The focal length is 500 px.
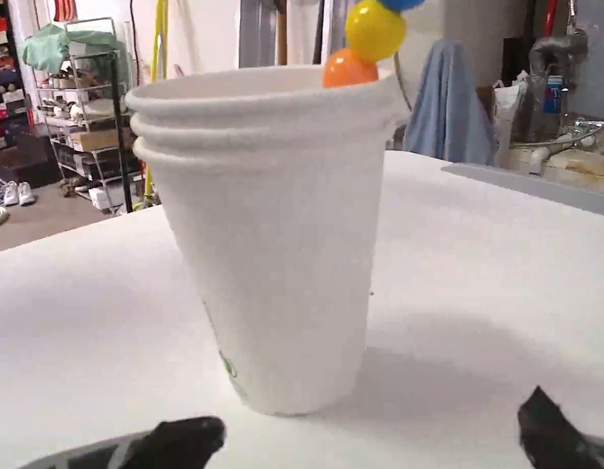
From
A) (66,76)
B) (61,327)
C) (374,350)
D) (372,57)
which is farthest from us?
(66,76)

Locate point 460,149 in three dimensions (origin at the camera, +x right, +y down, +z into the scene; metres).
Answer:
(0.358, -0.201, 1.125)

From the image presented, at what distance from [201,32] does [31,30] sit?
278.6 cm

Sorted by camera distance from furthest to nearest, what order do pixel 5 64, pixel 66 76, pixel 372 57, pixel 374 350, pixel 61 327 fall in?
pixel 5 64 → pixel 66 76 → pixel 61 327 → pixel 374 350 → pixel 372 57

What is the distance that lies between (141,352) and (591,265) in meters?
0.264

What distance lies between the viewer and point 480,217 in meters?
0.370

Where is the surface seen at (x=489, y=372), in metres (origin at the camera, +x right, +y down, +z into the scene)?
(0.081, 0.058, 0.203)

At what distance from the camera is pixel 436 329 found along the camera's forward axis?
0.776 feet

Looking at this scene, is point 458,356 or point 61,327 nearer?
point 458,356

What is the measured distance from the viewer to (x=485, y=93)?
4.740 ft

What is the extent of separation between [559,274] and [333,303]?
179 mm

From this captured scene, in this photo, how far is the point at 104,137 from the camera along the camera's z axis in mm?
2996

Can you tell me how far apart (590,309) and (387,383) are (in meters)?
0.124

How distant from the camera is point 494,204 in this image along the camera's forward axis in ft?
1.291

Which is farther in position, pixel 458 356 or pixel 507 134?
pixel 507 134

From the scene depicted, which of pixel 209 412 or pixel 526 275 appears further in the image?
pixel 526 275

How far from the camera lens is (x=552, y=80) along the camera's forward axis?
1.320m

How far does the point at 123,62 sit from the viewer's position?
288.3cm

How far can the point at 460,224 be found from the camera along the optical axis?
358mm

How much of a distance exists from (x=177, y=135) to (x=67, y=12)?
12.654 ft

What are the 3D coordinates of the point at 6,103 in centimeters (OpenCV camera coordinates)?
(-279.4, -125.6, 474.4)

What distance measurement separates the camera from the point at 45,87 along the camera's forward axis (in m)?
3.290

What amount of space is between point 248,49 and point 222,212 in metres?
1.382
